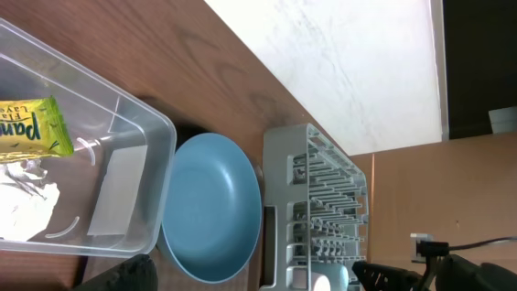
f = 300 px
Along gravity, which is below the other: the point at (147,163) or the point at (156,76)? point at (156,76)
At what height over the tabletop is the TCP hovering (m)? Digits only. 0.278
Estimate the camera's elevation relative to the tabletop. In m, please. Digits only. 0.325
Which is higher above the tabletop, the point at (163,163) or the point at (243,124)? point at (163,163)
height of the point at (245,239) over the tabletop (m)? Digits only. 0.037
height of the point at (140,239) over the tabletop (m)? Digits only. 0.087
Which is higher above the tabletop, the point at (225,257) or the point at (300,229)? point at (300,229)
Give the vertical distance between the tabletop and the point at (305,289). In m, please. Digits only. 0.088
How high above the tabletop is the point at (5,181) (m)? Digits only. 0.043
